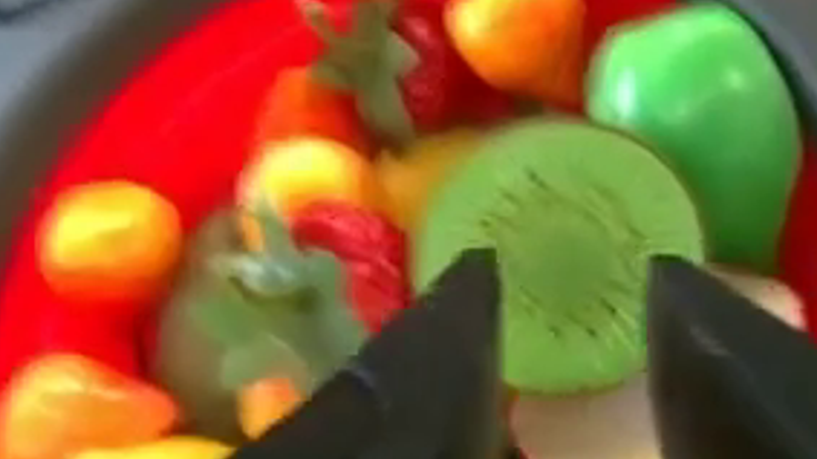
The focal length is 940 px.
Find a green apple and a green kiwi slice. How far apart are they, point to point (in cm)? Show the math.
Green apple: pixel (700, 114), depth ≈ 17.1 cm
Green kiwi slice: pixel (567, 229), depth ≈ 16.1 cm
Difference in the image plane ≈ 3.2 cm
Depth difference = 17.1 - 16.1 = 1.0 cm
Straight-line distance = √(difference in the image plane² + depth difference²) = √(3.2² + 1.0²) = 3.4 cm
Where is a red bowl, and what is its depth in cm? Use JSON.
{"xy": [128, 90], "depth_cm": 22.3}
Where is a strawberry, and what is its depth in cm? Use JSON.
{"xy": [391, 64], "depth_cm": 20.4}
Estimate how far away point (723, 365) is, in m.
0.08
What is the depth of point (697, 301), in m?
0.09
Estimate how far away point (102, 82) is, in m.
0.22
